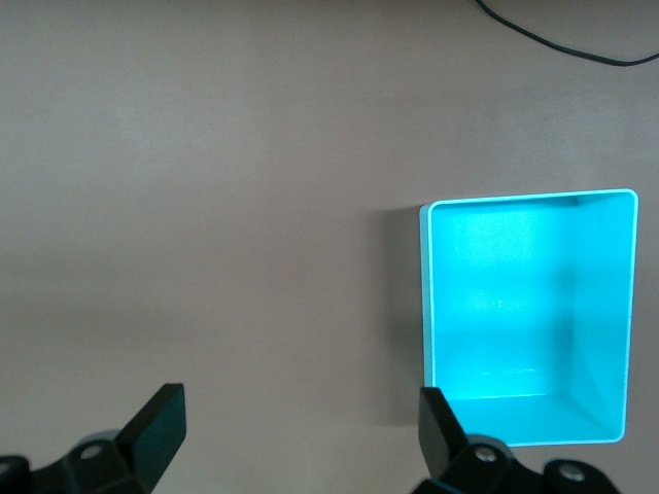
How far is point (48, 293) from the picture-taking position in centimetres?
58.1

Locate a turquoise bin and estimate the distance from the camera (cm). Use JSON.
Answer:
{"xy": [616, 310], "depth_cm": 49.3}

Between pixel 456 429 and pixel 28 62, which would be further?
pixel 28 62

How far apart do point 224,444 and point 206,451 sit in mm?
32

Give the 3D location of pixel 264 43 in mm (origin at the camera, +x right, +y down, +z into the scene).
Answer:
(-89, -271, 523)

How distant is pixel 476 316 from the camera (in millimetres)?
576

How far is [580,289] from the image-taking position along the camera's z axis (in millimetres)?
557

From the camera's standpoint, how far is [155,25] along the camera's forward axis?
520 millimetres

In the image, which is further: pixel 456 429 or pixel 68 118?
pixel 68 118

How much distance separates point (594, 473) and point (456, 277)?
1.600 feet

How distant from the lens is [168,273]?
57.4 cm

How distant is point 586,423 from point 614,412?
37 millimetres

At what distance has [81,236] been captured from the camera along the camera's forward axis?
1.860 ft

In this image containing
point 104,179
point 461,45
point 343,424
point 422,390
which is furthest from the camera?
point 343,424

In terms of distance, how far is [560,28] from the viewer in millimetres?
515

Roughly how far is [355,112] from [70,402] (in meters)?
0.61

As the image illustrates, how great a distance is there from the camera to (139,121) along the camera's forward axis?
1.774 feet

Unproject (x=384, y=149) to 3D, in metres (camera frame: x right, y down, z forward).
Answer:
(0.072, -0.135, 0.542)
